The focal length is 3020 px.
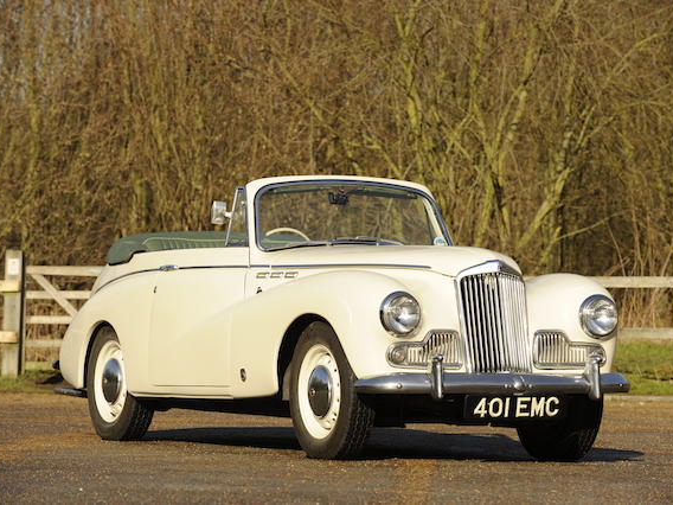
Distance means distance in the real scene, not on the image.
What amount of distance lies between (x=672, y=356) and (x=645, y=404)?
1105 centimetres

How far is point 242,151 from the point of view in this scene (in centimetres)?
4382

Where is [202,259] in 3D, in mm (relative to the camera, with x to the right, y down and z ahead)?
(-910, 44, 20425)

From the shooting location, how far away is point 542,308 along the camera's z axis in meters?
18.4

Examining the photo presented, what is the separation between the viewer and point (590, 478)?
16495 millimetres

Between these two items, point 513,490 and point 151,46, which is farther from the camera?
point 151,46

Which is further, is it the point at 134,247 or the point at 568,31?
the point at 568,31

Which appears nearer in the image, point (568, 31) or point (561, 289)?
point (561, 289)

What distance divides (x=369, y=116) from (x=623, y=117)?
3695mm

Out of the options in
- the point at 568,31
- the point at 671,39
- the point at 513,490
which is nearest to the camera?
the point at 513,490

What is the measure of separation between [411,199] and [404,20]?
19.8 meters

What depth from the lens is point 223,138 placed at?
44.1 m

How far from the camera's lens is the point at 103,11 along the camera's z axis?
46.1 metres

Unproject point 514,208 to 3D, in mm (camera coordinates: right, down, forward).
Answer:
(2650, -660, 44835)

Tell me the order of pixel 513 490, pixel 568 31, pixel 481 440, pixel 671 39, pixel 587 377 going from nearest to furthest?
pixel 513 490 < pixel 587 377 < pixel 481 440 < pixel 568 31 < pixel 671 39

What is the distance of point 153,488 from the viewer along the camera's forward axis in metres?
14.7

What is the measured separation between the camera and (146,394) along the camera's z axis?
20927 millimetres

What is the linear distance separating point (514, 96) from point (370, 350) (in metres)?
24.3

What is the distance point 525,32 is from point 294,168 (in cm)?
441

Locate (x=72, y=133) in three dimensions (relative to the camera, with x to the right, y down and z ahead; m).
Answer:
(-4.04, -1.82, 46.23)

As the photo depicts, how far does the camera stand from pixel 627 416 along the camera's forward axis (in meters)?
27.8

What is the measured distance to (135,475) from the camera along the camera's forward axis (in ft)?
52.1

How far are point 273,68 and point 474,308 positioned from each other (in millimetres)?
25876
